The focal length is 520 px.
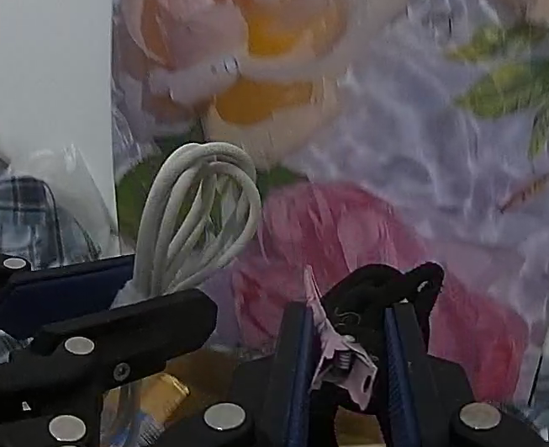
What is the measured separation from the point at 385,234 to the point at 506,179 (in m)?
0.068

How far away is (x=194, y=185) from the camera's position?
13.8 centimetres

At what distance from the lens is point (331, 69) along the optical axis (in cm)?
24.7

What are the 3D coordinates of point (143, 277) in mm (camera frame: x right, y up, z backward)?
(-37, -15, -144)

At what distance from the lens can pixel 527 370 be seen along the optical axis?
0.763 ft

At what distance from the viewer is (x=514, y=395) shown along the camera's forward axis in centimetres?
23.9

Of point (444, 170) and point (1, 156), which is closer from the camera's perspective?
point (444, 170)

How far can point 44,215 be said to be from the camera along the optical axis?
40.9cm

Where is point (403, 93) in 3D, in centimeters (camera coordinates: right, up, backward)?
(6.0, 6.1, -23.1)

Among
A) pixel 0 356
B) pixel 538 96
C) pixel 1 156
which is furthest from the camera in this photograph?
pixel 1 156

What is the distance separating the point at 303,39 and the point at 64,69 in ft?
0.856

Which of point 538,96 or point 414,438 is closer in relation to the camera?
point 414,438

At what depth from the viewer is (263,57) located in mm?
267

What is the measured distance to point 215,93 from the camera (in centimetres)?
29.0

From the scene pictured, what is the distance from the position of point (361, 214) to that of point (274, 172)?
55mm

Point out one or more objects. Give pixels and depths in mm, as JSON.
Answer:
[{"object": "pink clip", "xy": [340, 363], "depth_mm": 114}]

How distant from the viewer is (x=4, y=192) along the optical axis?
1.326 feet

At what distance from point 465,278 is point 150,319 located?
0.165 metres
